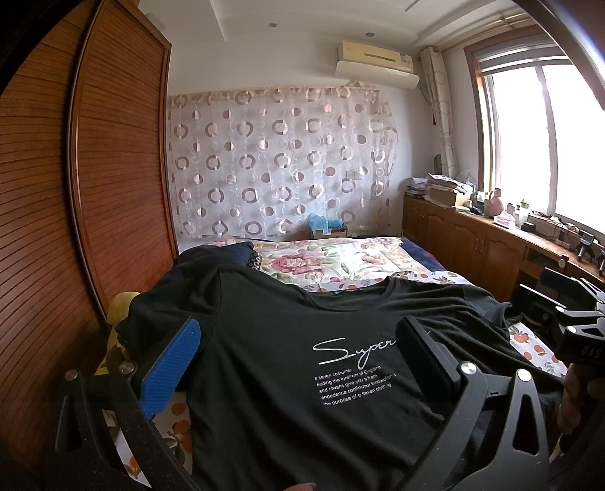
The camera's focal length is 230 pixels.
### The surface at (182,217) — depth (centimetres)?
197.9 cm.

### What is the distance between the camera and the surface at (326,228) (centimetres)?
203.8 cm.

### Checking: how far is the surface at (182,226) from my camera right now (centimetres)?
200.7 cm.

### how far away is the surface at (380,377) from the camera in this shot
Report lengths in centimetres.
25.2 cm.

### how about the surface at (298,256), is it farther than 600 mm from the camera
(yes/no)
Yes.

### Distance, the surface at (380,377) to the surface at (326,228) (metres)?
1.833 m.

